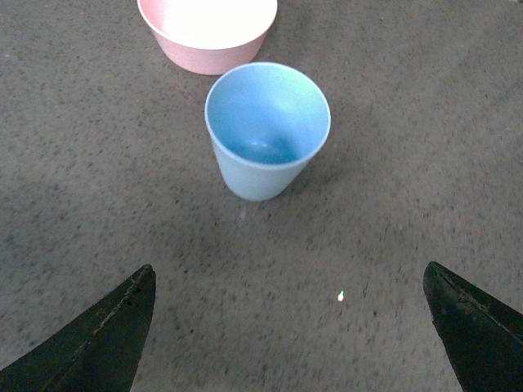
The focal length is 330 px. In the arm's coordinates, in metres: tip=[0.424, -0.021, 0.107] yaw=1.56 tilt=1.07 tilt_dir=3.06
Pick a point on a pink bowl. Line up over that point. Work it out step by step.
Pink bowl: at (209, 37)
Spot straight below the gripper: (246, 338)
Error right in the picture ≈ -0.051 m
Error up in the picture ≈ 0.282 m
Picture right, in the arm's axes = (cos(yaw), sin(yaw)) = (cos(1.56), sin(1.56)) = (0.011, 1.000)
Picture up, in the arm's axes = (-sin(yaw), cos(yaw)) = (-1.000, 0.011)
Move = error right × picture right + error up × picture up = -0.051 × (0.011, 1.000) + 0.282 × (-1.000, 0.011) = (-0.283, -0.048) m
Target = tip + move = (0.424, -0.021) + (-0.283, -0.048) = (0.141, -0.069) m
Distance to move = √((-0.283)² + (-0.048)²) = 0.287 m
Lined up before moving (within 0.02 m)? 0.287 ≥ 0.02, so no
